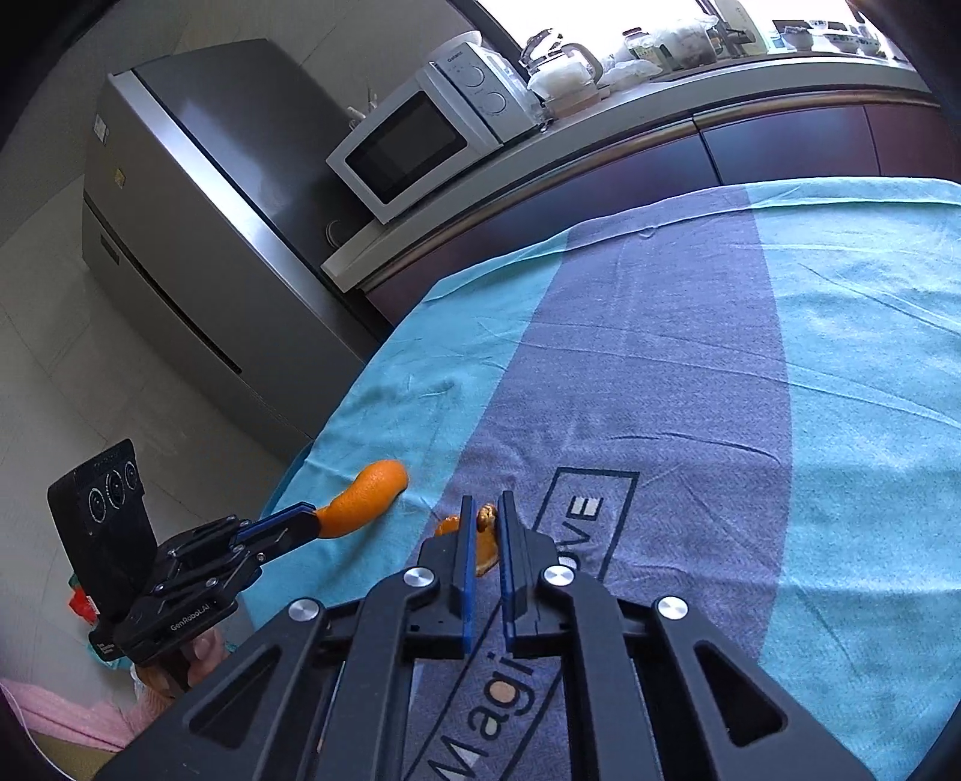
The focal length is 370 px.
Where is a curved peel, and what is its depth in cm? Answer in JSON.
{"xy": [364, 496], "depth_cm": 19.9}
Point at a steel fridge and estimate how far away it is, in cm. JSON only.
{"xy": [199, 229], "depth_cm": 55.7}
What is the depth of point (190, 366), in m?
1.036
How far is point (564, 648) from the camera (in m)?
0.065
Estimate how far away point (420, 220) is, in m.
0.580
